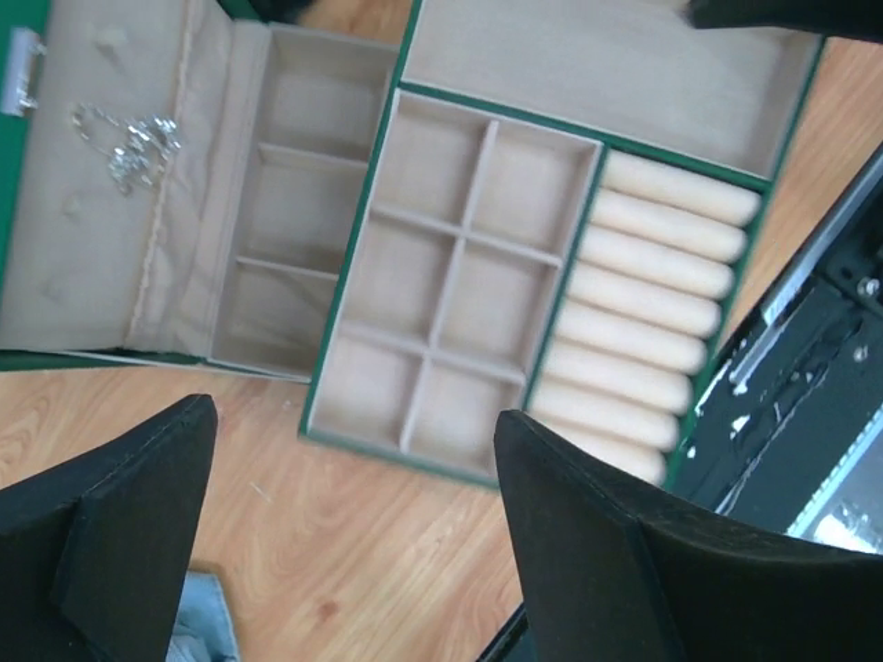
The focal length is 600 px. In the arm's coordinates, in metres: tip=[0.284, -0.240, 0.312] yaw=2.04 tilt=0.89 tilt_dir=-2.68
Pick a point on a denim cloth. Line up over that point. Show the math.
Denim cloth: at (204, 630)
Spot straight below the gripper: (353, 383)
Error right in the picture ≈ -0.105 m
Error up in the picture ≈ -0.194 m
Picture right, in the arm's axes = (cos(yaw), sin(yaw)) = (cos(2.04), sin(2.04)) = (-0.452, 0.892)
Picture up, in the arm's axes = (-sin(yaw), cos(yaw)) = (-0.892, -0.452)
Move = error right × picture right + error up × picture up = -0.105 × (-0.452, 0.892) + (-0.194) × (-0.892, -0.452) = (0.221, -0.006) m
New position = tip + move = (0.284, -0.240) + (0.221, -0.006) = (0.505, -0.246) m
Length of the move = √(0.221² + (-0.006)²) = 0.221 m
Lined up before moving (within 0.02 m)? 0.221 ≥ 0.02, so no
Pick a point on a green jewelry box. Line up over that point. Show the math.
Green jewelry box: at (387, 200)
Spot straight below the gripper: (353, 383)
Error right in the picture ≈ 0.012 m
Error up in the picture ≈ 0.077 m
Picture right, in the arm's axes = (cos(yaw), sin(yaw)) = (cos(2.04), sin(2.04)) = (-0.452, 0.892)
Picture up, in the arm's axes = (-sin(yaw), cos(yaw)) = (-0.892, -0.452)
Move = error right × picture right + error up × picture up = 0.012 × (-0.452, 0.892) + 0.077 × (-0.892, -0.452) = (-0.074, -0.024) m
New position = tip + move = (0.284, -0.240) + (-0.074, -0.024) = (0.210, -0.264) m
Length of the move = √((-0.074)² + (-0.024)²) = 0.078 m
Lined up before moving (within 0.02 m)? 0.078 ≥ 0.02, so no
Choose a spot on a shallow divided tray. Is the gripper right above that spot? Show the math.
Shallow divided tray: at (480, 175)
Spot straight below the gripper: (353, 383)
Error right in the picture ≈ 0.049 m
Error up in the picture ≈ 0.086 m
Picture right, in the arm's axes = (cos(yaw), sin(yaw)) = (cos(2.04), sin(2.04)) = (-0.452, 0.892)
Picture up, in the arm's axes = (-sin(yaw), cos(yaw)) = (-0.892, -0.452)
Move = error right × picture right + error up × picture up = 0.049 × (-0.452, 0.892) + 0.086 × (-0.892, -0.452) = (-0.099, 0.005) m
New position = tip + move = (0.284, -0.240) + (-0.099, 0.005) = (0.185, -0.235) m
Length of the move = √((-0.099)² + 0.005²) = 0.099 m
Lined up (within 0.02 m)? 0.099 ≥ 0.02, so no
